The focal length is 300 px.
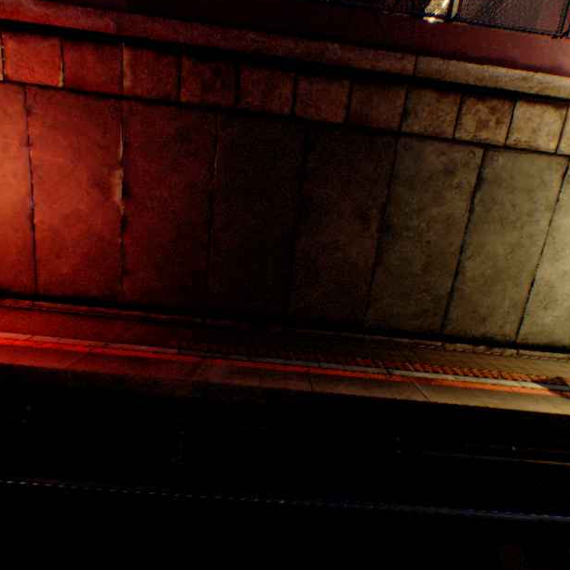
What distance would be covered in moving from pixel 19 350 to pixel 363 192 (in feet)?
24.4

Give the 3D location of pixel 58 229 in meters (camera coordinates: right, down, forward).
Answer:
(-5.27, -1.29, 6.84)

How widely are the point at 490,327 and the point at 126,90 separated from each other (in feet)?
33.4

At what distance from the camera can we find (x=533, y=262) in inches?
292

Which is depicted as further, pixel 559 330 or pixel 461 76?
pixel 559 330

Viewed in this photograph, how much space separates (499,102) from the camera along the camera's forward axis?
6.58 m

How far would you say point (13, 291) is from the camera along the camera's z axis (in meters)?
7.11

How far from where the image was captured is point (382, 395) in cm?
510

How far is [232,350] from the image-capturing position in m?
6.04

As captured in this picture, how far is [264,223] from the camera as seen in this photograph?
7.00 meters

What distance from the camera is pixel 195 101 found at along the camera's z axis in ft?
20.8

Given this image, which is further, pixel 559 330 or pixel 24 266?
pixel 559 330

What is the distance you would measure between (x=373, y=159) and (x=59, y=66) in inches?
273

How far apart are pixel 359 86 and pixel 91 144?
595cm

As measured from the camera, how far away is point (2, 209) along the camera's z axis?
22.0 feet

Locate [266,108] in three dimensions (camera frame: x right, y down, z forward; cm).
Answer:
(-40, -381, 643)

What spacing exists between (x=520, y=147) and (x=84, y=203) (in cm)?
997

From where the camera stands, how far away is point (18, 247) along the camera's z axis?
22.6 feet

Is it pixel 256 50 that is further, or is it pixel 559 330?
pixel 559 330

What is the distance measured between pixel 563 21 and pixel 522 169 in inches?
123

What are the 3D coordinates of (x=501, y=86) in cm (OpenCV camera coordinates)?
(457, -420, 636)
